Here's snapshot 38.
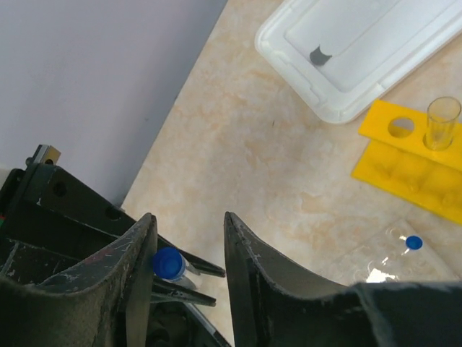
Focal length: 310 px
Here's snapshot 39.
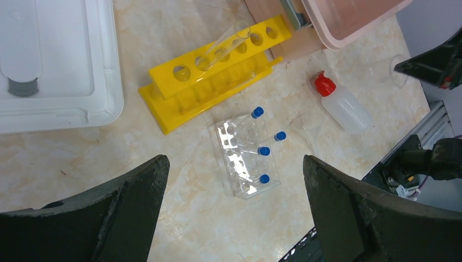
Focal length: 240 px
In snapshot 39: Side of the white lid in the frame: left.
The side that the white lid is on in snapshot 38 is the right.
